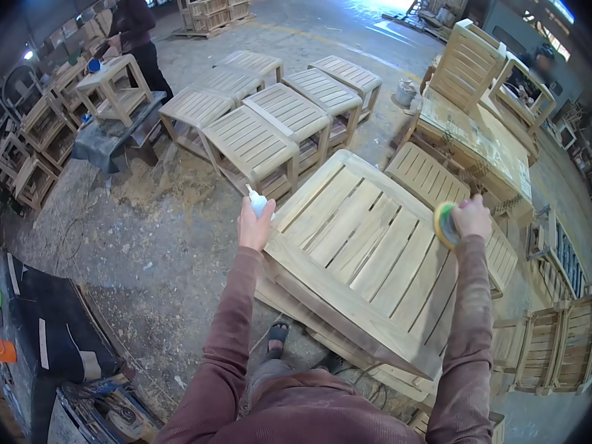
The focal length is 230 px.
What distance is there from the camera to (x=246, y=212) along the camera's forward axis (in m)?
0.407

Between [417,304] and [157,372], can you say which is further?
[157,372]

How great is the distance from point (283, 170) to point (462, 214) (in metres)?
1.153

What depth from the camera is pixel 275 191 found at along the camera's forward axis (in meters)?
1.387

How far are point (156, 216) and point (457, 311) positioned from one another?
1.694 m

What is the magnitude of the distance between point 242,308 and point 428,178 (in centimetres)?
111.7

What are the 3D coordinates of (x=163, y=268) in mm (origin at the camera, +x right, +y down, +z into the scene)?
(-859, 303, 1279)

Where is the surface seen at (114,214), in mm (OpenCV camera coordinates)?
(-1445, -62, 1393)

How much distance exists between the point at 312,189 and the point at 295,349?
1.014 metres

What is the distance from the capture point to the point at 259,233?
0.394 meters

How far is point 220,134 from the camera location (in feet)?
3.633

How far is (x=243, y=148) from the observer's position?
1.073 meters

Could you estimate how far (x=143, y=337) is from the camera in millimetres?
1103

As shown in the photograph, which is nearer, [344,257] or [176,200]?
[344,257]

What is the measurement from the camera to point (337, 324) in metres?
0.660

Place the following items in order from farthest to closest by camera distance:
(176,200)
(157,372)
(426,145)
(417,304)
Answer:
(426,145) > (176,200) > (157,372) > (417,304)

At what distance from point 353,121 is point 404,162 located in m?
0.581

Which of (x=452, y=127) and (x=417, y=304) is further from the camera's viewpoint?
(x=452, y=127)

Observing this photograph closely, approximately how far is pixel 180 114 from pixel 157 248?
894 millimetres

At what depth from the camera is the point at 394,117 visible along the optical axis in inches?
71.05

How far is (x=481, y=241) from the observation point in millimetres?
305

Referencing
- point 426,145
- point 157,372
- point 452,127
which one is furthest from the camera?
point 426,145

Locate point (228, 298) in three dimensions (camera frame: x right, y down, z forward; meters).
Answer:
(-0.107, 0.123, 0.338)
